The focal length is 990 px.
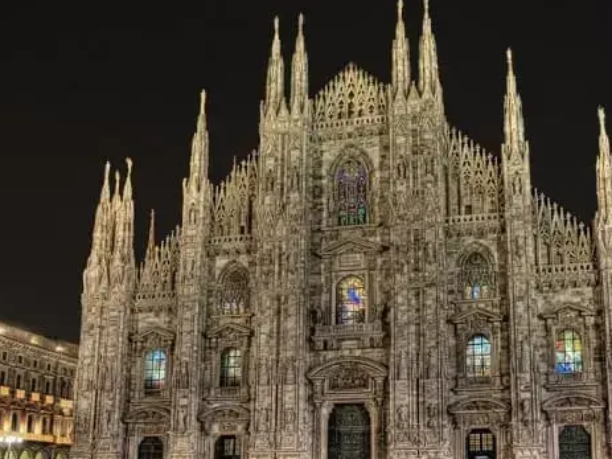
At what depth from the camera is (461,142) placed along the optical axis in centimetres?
5586

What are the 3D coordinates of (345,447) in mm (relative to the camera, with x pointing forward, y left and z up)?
(54364, -2189, -12045)

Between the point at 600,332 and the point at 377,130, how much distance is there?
1719cm

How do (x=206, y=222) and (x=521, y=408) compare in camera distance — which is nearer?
(x=521, y=408)

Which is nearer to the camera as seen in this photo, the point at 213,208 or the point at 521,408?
the point at 521,408

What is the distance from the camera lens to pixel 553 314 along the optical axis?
51383 mm

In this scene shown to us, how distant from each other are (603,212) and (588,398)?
384 inches

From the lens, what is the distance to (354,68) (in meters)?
59.4

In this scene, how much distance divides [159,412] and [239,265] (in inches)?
382

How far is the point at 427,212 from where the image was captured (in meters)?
54.1

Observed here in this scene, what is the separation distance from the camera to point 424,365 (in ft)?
171

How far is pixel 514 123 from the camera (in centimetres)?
5444

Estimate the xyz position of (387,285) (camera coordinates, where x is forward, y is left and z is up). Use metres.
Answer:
(54.89, -4.56, -3.09)

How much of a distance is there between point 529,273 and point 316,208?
1331 centimetres

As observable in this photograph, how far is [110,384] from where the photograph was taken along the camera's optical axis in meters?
58.2

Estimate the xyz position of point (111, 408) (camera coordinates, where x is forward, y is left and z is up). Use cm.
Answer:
(5785, 1136, -1043)

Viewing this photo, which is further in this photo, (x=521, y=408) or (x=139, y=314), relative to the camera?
(x=139, y=314)

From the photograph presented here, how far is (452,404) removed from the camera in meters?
51.8

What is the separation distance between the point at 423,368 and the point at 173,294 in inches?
639

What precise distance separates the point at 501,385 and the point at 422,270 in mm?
7383

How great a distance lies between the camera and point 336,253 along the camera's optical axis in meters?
56.5
